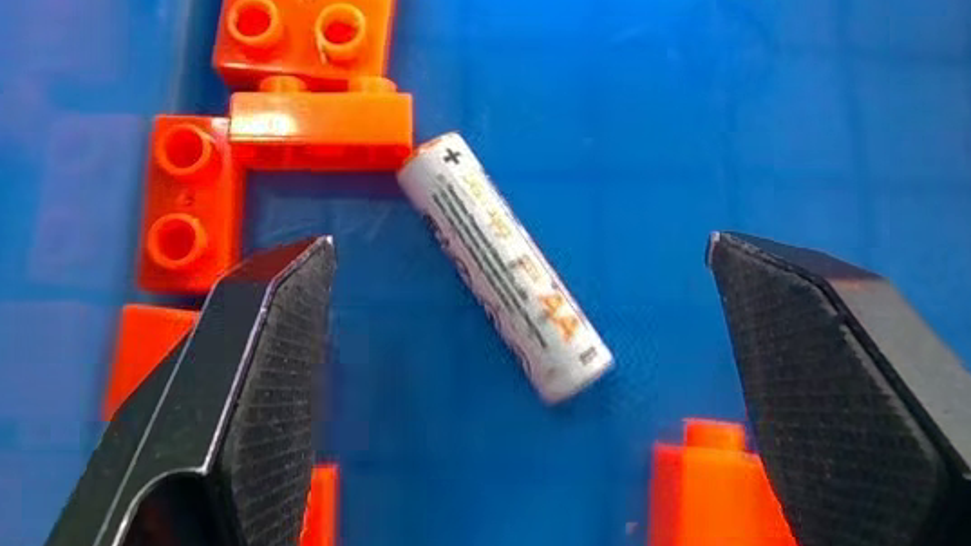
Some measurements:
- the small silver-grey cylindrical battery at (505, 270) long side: 51 mm
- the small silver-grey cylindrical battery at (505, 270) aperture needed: 14 mm
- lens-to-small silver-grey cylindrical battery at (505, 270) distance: 123 mm
